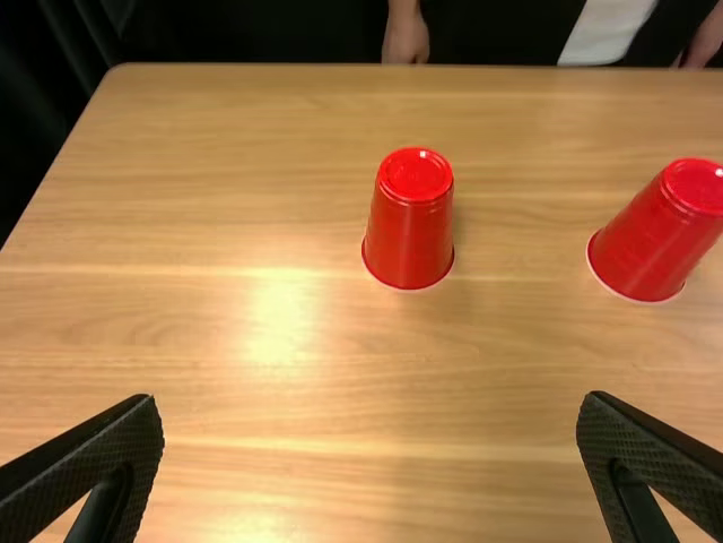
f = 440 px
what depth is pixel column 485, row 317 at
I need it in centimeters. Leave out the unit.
41.5

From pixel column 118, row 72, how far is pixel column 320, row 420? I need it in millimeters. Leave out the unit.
573

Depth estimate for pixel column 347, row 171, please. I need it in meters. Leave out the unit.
0.517

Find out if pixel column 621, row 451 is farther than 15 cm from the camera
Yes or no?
No

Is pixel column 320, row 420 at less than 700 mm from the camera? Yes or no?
Yes

